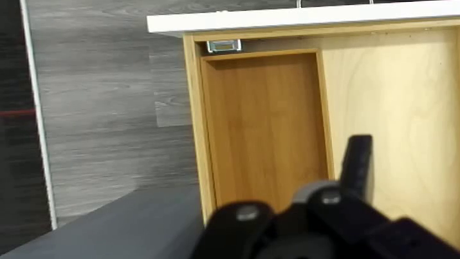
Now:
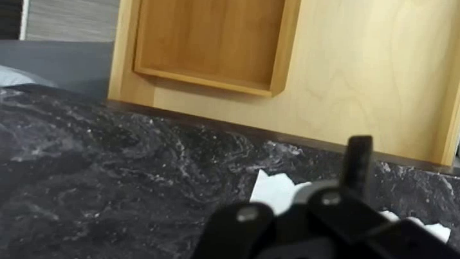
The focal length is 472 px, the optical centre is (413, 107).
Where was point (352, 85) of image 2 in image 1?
[390, 196]
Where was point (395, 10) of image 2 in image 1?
[407, 127]
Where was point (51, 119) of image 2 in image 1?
out of view
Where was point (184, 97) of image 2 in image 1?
hidden
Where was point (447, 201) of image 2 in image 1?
out of view
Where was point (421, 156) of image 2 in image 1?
out of view
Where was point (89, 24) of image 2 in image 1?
[111, 180]
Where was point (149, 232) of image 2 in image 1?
out of view
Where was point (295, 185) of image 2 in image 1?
out of view
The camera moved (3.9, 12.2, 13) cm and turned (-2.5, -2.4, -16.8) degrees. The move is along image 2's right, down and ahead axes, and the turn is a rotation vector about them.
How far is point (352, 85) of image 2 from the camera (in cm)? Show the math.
Match in image 1: (390, 196)
Lens distortion: small
Without the rotation = (390, 196) rotated by (2.5, 2.4, 16.8) degrees = (388, 167)
Disparity in y = 167 - 85 = 82 px
Pixels from centre = 167 - 107 = 60 px
Depth = (focal length * move down - pixels from centre * move ahead) / disparity = (472 * 12.2 - 60 * 13) / 82 = (5758.4 - 780) / 82 = 4978.4 / 82 = 60.7 cm
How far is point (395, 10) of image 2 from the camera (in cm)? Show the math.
Match in image 1: (407, 127)
Lens distortion: small
Without the rotation = (407, 127) rotated by (2.5, 2.4, 16.8) degrees = (424, 107)
Disparity in y = 107 - 10 = 97 px
Pixels from centre = 107 - 107 = 0 px
Depth = (focal length * move down - pixels from centre * move ahead) / disparity = (472 * 12.2 - 0 * 13) / 97 = (5758.4 - 0) / 97 = 5758.4 / 97 = 59.4 cm
